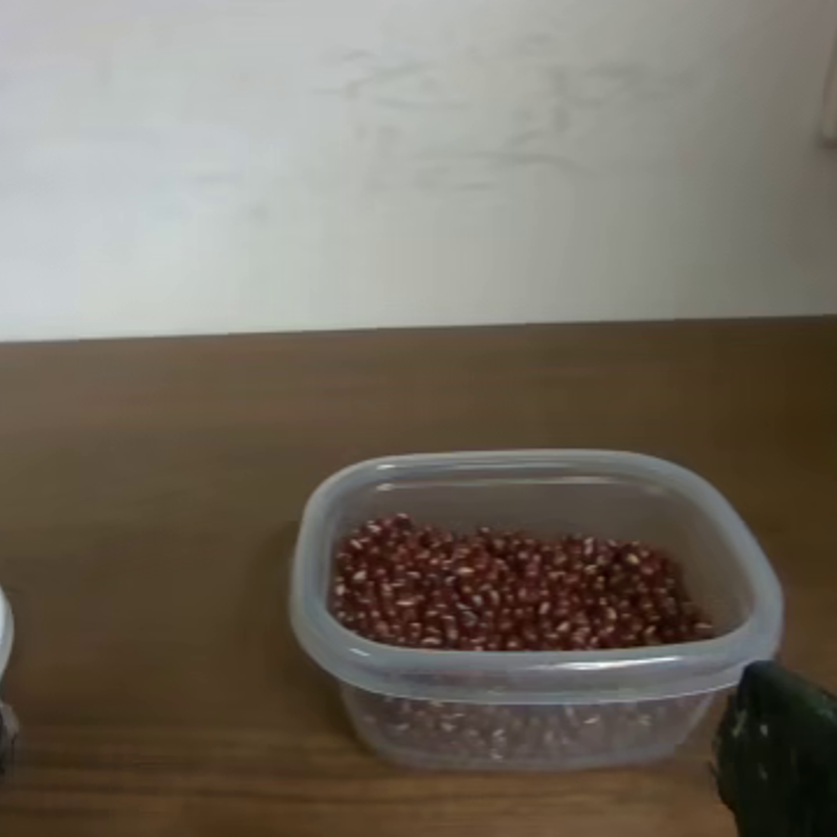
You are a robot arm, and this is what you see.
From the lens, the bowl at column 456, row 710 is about 24.0 centimeters away.
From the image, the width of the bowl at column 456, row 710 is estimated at 15.5 centimeters.
